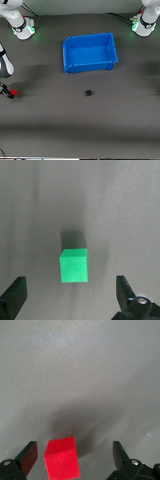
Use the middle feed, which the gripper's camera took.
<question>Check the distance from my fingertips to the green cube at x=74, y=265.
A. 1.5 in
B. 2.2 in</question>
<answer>A.</answer>
